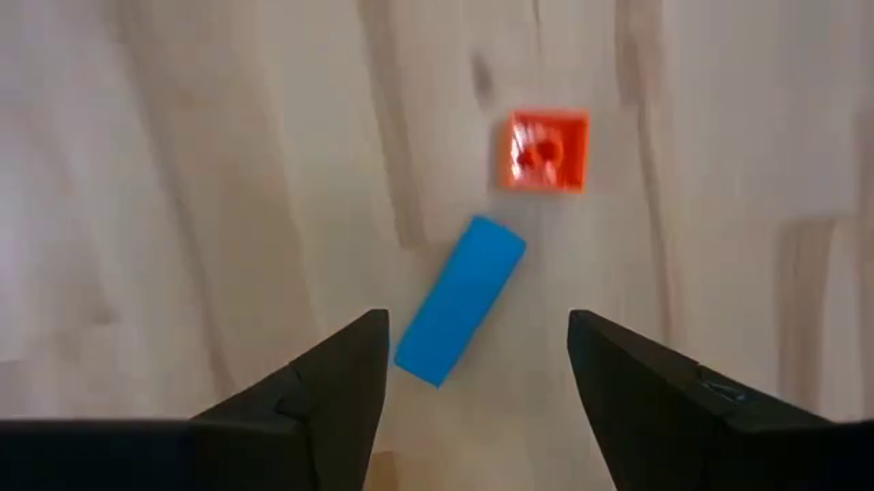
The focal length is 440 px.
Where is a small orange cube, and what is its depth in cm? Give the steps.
Pixel: (544, 152)
Endpoints: (503, 148), (587, 152)
Apparent size = √((587 - 503)² + (152 - 148)²) = 84 px
Real size ≈ 3.5 cm
Distance from the camera = focal length × real size / apparent size = 440 × 3.5 / 84 = 18.3 cm
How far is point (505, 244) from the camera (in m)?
0.188
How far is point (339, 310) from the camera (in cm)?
20.3
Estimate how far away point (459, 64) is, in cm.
19.2
